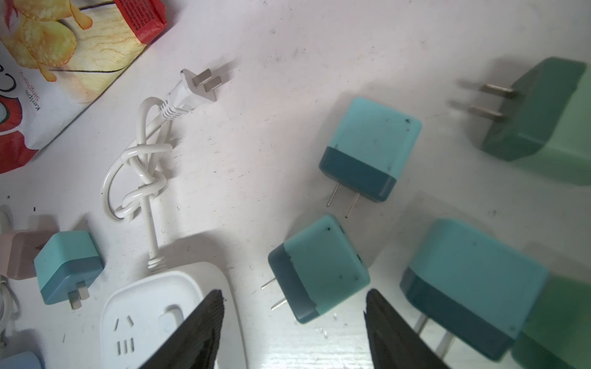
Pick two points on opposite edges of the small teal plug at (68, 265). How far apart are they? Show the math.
True span: about 6.5 cm
Opposite edges: (61, 232), (78, 308)
Apparent span = sqrt((78 - 61)^2 + (308 - 232)^2) = 78 px
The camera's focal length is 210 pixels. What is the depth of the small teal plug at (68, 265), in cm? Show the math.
Depth = focal length * true span / apparent span = 210 * 6.5 / 78 = 17.5 cm
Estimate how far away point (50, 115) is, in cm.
21.6
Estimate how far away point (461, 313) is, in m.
0.092
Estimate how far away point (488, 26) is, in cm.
12.3
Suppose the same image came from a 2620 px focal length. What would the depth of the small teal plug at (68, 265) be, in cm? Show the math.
Depth = focal length * true span / apparent span = 2620 * 6.5 / 78 = 218.3 cm
